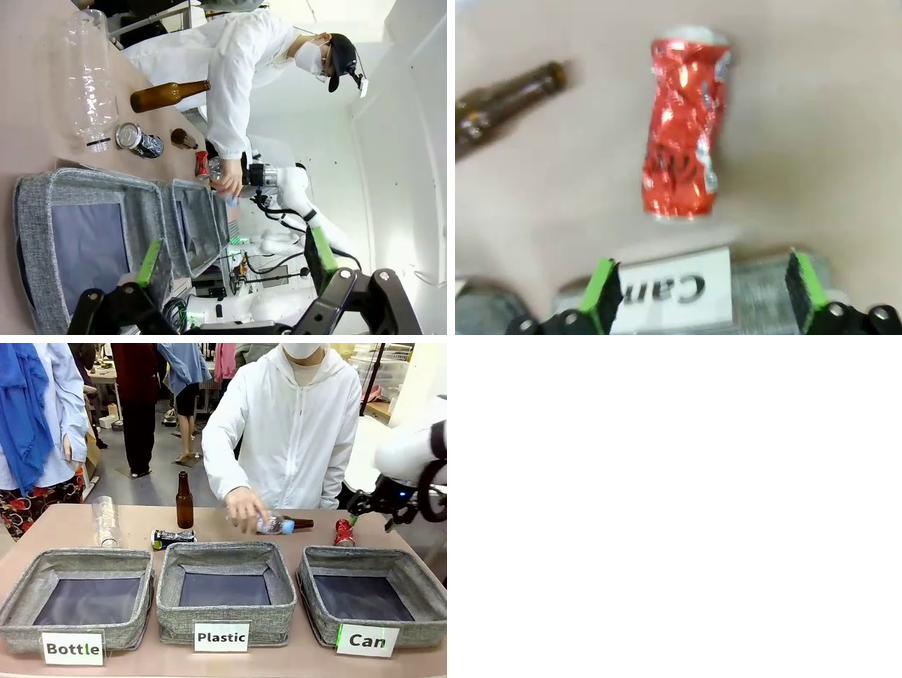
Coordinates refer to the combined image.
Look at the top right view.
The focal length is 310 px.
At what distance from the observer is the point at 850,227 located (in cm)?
23.4

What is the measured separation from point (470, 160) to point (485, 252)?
0.112 metres

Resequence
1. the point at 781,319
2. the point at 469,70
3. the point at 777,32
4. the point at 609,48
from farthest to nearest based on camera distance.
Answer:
the point at 469,70 → the point at 609,48 → the point at 777,32 → the point at 781,319

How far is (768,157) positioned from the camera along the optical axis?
0.236m

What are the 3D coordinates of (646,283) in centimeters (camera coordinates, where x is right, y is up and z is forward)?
(-2.7, -9.7, 24.4)

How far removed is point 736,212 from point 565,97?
17.7cm

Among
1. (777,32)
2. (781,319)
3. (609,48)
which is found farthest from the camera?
(609,48)

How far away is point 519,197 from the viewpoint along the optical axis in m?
0.282

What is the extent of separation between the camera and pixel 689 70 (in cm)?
18.8

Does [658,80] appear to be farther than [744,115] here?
No

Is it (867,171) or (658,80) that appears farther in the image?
(867,171)

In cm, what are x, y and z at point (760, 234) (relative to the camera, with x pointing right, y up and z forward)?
(6.9, -5.6, 25.0)

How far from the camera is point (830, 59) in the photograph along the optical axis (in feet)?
0.695

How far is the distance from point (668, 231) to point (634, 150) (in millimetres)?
76

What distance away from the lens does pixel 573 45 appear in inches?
9.53

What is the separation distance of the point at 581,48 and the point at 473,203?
8.32 inches

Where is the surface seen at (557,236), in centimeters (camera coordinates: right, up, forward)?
(-12.0, -6.7, 28.3)

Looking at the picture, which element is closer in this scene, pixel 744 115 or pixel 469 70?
pixel 744 115

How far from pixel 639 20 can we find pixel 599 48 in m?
0.041

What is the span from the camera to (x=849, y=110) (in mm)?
217

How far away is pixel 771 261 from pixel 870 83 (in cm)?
16.9

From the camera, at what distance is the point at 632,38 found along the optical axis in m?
0.234

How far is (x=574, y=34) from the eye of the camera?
9.46 inches
